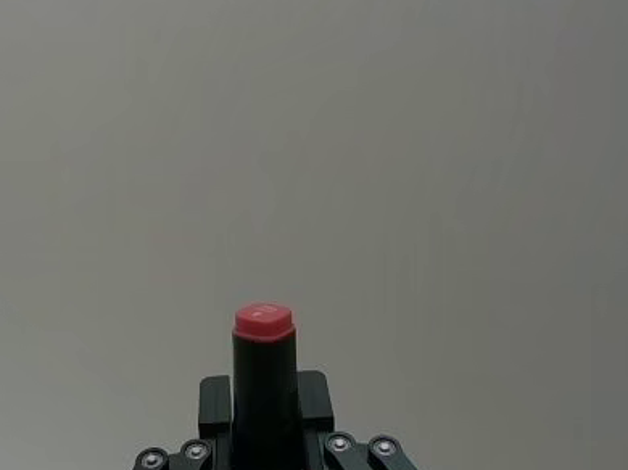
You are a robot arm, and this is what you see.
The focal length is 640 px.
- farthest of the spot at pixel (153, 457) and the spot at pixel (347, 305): The spot at pixel (347, 305)
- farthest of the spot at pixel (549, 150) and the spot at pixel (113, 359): The spot at pixel (113, 359)
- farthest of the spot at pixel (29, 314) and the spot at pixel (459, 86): The spot at pixel (29, 314)
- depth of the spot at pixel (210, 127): 34 cm
